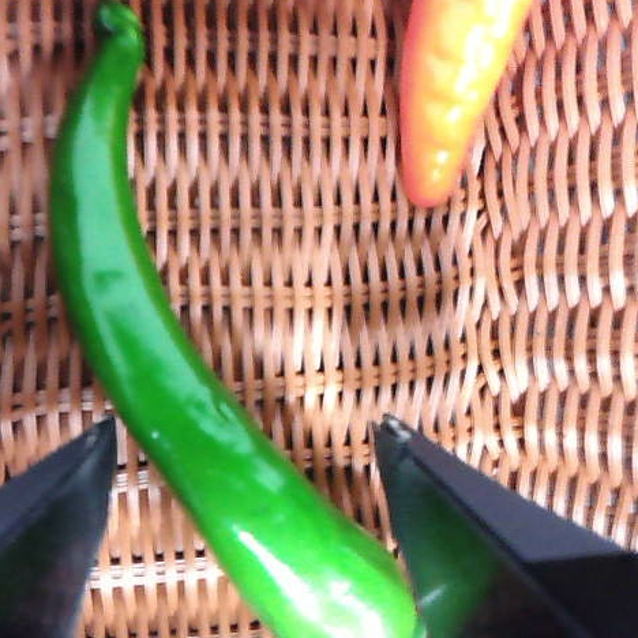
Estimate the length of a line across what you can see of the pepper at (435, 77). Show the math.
True span ~ 2.4 cm
Opposite edges: (401, 63), (490, 100)
Apparent span = sqrt((490 - 401)**2 + (100 - 63)**2) = 96 px
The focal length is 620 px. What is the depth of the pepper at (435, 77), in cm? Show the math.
Depth = focal length * true span / apparent span = 620 * 2.4 / 96 = 15.5 cm
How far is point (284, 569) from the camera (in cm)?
13.3
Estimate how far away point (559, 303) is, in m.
0.162
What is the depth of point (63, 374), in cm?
15.7
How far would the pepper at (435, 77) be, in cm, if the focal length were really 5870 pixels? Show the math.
Depth = focal length * true span / apparent span = 5870 * 2.4 / 96 = 146.8 cm
